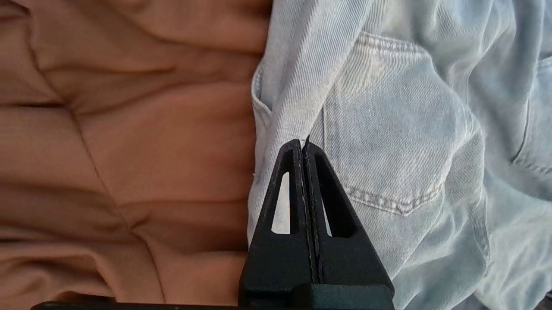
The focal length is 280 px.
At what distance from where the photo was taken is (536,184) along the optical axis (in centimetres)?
35.2

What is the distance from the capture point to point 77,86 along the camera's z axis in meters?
0.175

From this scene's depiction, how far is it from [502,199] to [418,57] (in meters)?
0.217

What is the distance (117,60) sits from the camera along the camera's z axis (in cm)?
18.0

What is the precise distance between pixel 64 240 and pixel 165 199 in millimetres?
62

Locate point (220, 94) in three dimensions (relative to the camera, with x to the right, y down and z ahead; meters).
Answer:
(-0.042, -0.048, 0.205)

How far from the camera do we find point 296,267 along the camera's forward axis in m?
0.075

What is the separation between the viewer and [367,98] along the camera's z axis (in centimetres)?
22.3

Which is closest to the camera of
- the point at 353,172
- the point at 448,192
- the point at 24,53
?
the point at 24,53

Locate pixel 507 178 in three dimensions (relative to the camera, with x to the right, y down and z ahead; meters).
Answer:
(0.283, 0.023, 0.343)

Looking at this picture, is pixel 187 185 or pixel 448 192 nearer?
pixel 187 185

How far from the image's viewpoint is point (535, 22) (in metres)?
0.262

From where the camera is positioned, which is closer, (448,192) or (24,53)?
(24,53)

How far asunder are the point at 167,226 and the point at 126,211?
0.029 m

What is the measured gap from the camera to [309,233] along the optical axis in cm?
8.5

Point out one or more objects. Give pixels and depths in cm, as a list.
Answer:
- back pocket (387, 128): 22.5 cm
- rust-brown cloth (129, 142): 18.7 cm

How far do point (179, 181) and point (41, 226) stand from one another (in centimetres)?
8.2

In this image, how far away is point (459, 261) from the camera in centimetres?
30.1
